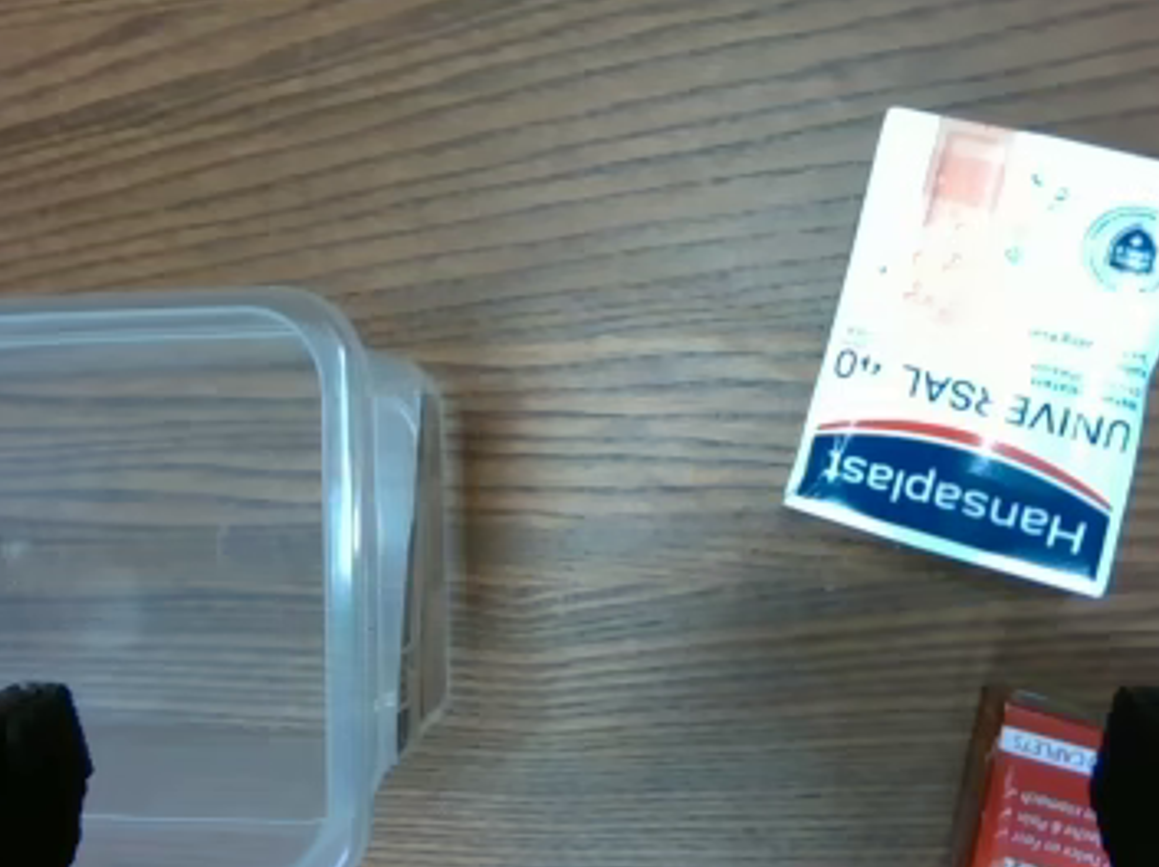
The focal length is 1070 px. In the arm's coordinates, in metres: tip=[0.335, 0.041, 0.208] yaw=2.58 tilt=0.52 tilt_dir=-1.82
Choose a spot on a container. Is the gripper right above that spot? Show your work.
Container: pixel (100, 494)
Where the gripper would land: (709, 521)
Error right in the image ≈ -0.200 m
Error up in the image ≈ 0.004 m
Image right, in the arm's axes = (cos(yaw), sin(yaw)) = (cos(2.58), sin(2.58)) = (-0.846, 0.533)
Image up, in the arm's axes = (-sin(yaw), cos(yaw)) = (-0.533, -0.846)
Move = error right × image right + error up × image up = -0.200 × (-0.846, 0.533) + 0.004 × (-0.533, -0.846) = (0.167, -0.110) m
New position = tip + move = (0.335, 0.041) + (0.167, -0.110) = (0.502, -0.069) m
Length of the move = √(0.167² + (-0.110)²) = 0.200 m
Lined up (within 0.02 m)? 0.200 ≥ 0.02, so no
